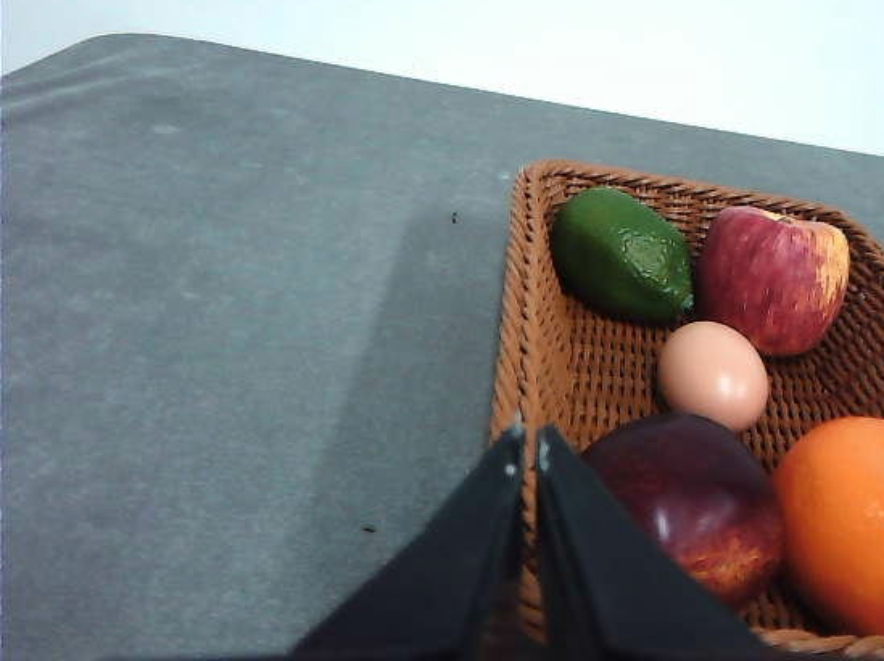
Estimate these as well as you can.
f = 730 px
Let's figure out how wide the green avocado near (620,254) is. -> 2 inches
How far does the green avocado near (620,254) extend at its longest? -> That's around 3 inches.
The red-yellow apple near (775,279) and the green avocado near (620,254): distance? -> 3 inches or so.
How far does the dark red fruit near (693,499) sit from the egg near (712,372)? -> Just about 4 inches.
